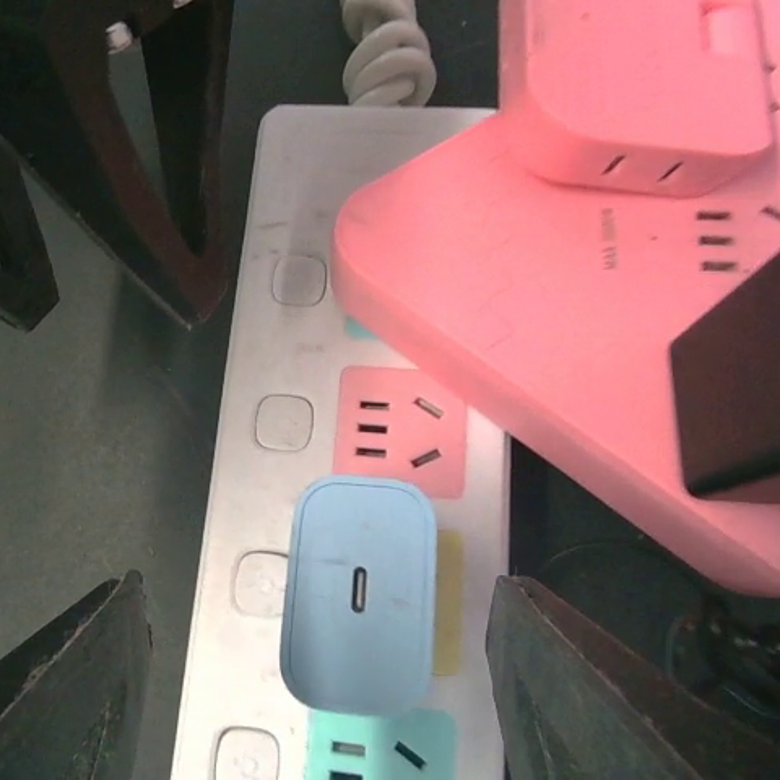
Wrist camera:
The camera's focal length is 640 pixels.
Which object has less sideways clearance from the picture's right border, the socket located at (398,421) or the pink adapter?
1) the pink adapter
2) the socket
1) the pink adapter
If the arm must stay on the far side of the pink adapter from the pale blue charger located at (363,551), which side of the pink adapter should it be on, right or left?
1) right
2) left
1) right
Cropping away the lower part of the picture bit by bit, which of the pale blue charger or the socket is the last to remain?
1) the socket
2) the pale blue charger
1) the socket
